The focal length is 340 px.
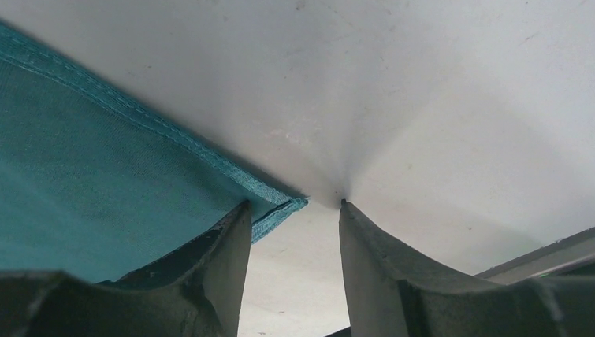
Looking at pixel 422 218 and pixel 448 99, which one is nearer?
pixel 448 99

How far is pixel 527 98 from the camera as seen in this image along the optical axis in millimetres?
109

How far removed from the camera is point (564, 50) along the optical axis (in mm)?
96

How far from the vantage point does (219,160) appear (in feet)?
0.413

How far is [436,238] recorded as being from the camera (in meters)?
0.177

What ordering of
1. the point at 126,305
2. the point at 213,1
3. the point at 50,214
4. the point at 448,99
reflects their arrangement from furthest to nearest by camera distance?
the point at 50,214
the point at 448,99
the point at 213,1
the point at 126,305

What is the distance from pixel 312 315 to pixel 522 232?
0.529 feet

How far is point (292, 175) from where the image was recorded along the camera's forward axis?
13.6 cm

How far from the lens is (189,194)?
0.462 feet

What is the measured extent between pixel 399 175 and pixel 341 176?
2.3 cm

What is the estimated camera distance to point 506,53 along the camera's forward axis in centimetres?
9.7

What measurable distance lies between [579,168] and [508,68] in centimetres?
7.1

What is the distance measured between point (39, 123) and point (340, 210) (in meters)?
0.118

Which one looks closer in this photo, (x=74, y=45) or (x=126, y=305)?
(x=126, y=305)

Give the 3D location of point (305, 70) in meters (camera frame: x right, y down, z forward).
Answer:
(0.002, -0.029, 0.100)

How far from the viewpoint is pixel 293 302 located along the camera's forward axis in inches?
9.62

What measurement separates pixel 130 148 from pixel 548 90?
141mm

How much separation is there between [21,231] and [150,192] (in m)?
0.075

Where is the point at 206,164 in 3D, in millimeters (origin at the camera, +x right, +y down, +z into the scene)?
(-34, -1, 128)

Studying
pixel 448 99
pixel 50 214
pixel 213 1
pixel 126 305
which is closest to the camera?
pixel 126 305

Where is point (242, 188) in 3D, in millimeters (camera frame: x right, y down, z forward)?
(-22, 8, 138)

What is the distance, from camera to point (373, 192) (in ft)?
0.477
